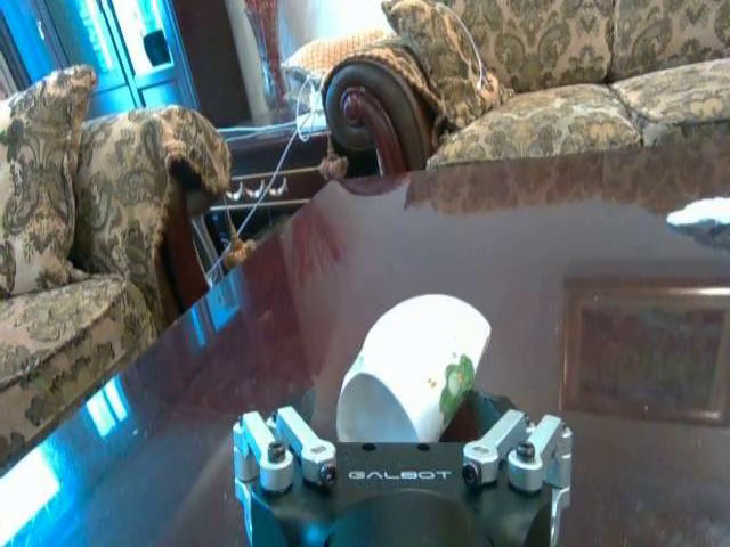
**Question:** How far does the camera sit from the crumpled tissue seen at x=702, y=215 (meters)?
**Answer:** 0.35 m.

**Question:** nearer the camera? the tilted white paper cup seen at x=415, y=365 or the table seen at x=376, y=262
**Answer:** The tilted white paper cup.

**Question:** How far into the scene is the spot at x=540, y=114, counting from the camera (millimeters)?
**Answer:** 1019 mm.

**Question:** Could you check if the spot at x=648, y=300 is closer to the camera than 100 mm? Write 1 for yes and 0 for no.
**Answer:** 0

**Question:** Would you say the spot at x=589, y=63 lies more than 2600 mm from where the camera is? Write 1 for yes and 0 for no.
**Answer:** 0

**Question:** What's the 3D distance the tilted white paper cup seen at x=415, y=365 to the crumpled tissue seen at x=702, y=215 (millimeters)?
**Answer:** 343 mm.

